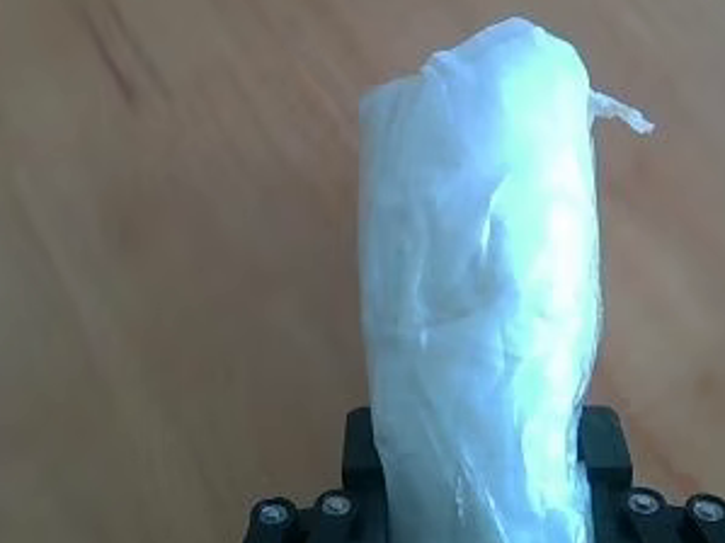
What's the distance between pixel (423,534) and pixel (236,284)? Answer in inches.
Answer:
3.4 inches
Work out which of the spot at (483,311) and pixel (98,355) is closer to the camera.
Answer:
The spot at (483,311)
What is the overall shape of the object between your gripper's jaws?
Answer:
Long and roughly cylindrical
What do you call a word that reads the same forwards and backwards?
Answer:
A word that reads the same forwards and backwards is called a palindrome.
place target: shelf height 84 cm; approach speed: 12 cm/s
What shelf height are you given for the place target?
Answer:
The shelf height for the place target is 84 cm.
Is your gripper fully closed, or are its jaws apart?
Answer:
The gripper is partly open, with its jaws apart on either side of an object.
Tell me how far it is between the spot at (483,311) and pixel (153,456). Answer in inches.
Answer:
3.6 inches
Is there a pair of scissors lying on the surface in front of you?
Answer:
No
